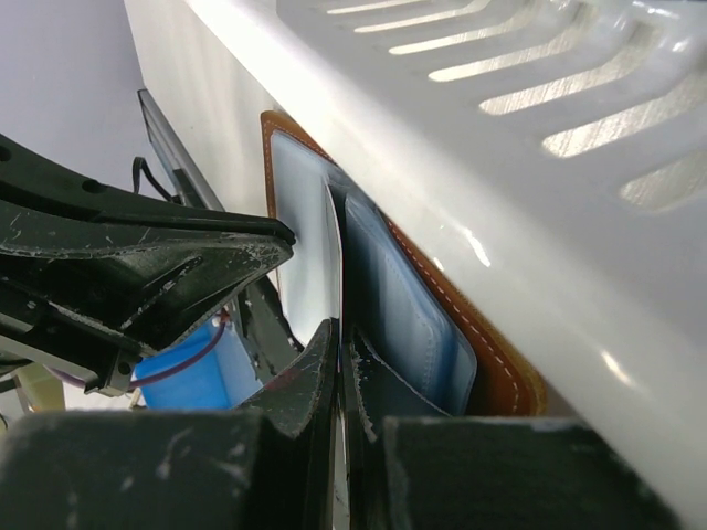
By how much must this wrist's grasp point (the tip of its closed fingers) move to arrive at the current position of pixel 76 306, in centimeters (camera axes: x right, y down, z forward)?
(-10.9, -0.5, 2.5)

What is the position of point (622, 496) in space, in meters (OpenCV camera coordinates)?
(0.019, 0.016, 0.030)

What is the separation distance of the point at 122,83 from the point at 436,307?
2.030 feet

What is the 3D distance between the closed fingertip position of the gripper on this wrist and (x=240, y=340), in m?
0.289

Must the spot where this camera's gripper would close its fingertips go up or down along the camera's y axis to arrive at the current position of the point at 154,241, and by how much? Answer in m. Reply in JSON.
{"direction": "up", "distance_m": 0.031}

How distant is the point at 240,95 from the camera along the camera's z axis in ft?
0.710

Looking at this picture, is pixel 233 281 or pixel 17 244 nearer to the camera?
pixel 17 244

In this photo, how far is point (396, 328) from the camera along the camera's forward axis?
120 mm

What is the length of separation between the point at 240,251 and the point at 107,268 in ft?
0.181

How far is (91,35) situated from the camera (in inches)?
20.44

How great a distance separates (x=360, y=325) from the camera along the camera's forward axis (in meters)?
0.142

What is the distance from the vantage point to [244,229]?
0.176m

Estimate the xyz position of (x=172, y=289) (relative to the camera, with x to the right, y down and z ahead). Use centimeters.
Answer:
(-7.9, 0.9, 18.8)

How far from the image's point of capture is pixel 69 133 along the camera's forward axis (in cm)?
57.0

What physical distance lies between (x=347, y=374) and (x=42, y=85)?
2.050 ft

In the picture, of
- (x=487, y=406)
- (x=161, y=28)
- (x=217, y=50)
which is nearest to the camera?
(x=487, y=406)

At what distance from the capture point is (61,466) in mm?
31

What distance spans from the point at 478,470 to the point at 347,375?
6.6 centimetres

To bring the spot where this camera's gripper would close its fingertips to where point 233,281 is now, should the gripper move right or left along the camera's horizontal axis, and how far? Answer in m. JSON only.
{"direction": "left", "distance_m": 0.048}

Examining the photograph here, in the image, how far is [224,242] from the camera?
6.71 inches

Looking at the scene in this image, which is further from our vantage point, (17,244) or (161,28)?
(161,28)

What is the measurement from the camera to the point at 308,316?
0.193m

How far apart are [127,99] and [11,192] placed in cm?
50.5

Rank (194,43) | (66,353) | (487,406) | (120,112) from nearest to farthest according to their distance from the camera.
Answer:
(487,406) → (66,353) → (194,43) → (120,112)

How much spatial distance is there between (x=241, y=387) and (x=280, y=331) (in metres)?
0.274

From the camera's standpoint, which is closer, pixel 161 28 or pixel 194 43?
pixel 194 43

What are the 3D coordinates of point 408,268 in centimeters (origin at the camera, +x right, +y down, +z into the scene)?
(1.4, 0.0, 11.1)
